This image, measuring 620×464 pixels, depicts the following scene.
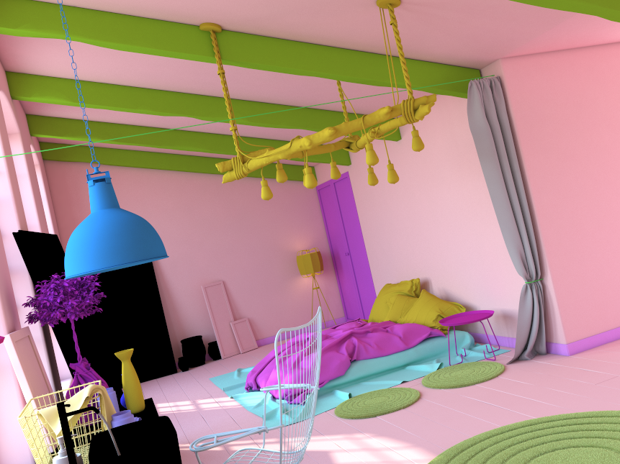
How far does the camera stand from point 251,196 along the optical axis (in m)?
11.5

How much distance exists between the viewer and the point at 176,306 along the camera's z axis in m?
10.9

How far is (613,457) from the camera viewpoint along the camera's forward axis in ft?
11.7

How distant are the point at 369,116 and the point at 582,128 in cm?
267

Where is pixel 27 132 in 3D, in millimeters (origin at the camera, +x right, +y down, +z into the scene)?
(-3605, -1268, 8209)

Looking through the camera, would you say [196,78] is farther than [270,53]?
Yes

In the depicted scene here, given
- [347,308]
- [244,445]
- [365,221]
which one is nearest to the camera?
[244,445]

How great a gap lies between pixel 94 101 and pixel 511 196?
15.2ft

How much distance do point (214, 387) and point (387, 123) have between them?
4.75 m

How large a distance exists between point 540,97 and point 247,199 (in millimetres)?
6260

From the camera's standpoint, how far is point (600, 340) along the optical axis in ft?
20.2

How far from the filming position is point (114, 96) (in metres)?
7.27

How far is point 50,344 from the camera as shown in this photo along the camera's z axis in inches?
221

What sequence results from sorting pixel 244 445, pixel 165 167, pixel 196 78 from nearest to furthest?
pixel 244 445
pixel 196 78
pixel 165 167

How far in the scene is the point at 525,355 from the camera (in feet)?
20.5

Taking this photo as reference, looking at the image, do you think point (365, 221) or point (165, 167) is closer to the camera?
point (365, 221)

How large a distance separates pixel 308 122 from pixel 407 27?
265cm

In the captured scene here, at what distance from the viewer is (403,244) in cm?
890

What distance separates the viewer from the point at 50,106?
27.1 feet

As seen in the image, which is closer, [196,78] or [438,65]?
[438,65]

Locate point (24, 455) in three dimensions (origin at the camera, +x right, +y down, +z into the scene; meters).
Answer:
(-1.57, 1.23, 3.56)

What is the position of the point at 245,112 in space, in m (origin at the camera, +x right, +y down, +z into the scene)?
(-0.77, -1.44, 7.71)

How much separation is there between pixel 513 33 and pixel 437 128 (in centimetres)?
201
